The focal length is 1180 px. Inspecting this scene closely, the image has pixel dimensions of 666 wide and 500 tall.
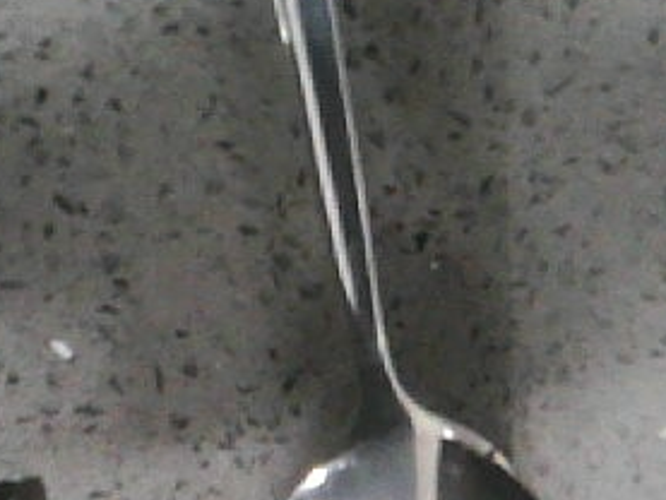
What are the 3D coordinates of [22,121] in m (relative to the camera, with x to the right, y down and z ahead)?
(-0.036, -0.015, 0.134)

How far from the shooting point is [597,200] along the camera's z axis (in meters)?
0.158

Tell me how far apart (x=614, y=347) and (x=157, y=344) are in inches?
2.48

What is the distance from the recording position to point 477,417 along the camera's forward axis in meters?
0.163

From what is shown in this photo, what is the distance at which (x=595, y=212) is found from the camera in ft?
0.521

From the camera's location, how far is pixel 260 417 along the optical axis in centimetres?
15.5

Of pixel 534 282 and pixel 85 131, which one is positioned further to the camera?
pixel 534 282

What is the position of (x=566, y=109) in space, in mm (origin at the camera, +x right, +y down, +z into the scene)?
(29, -18, 153)

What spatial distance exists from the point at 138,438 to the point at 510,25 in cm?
7.0

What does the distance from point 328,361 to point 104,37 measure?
0.051 meters

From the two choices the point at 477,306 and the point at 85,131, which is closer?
the point at 85,131

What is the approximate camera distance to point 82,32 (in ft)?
0.436

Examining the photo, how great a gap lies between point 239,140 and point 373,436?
4.3 centimetres

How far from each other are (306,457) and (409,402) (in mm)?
16

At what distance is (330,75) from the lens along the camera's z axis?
141 millimetres

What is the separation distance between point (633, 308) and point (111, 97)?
7.7cm

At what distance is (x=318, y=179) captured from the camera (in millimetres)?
144

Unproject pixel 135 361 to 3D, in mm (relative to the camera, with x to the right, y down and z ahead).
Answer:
(-25, 14, 148)

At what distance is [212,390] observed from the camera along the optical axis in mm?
152

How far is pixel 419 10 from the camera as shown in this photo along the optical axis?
0.470 feet
